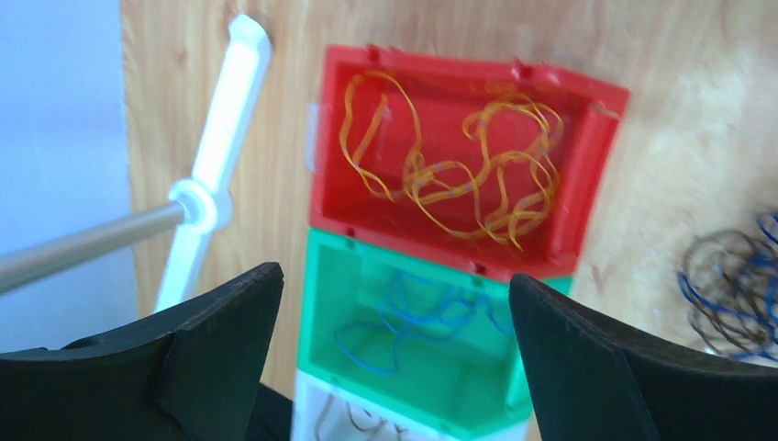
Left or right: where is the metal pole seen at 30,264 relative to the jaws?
Confirmed: left.
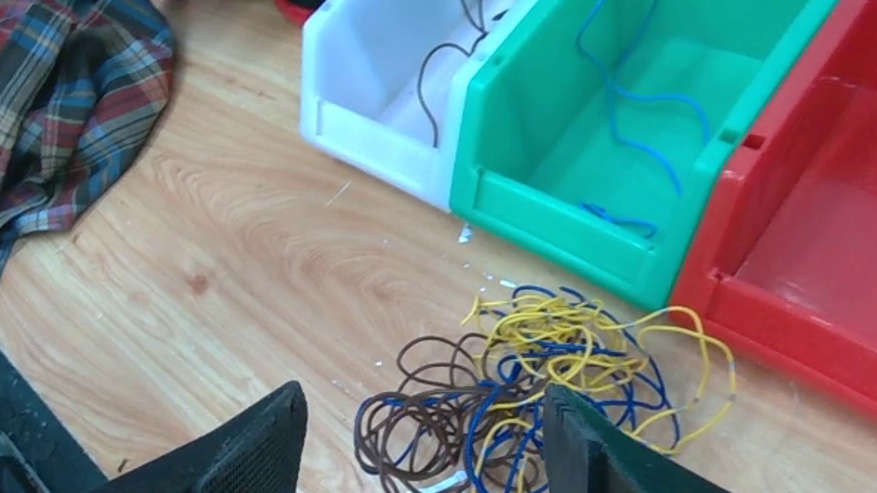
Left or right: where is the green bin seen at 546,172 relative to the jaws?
Confirmed: right.
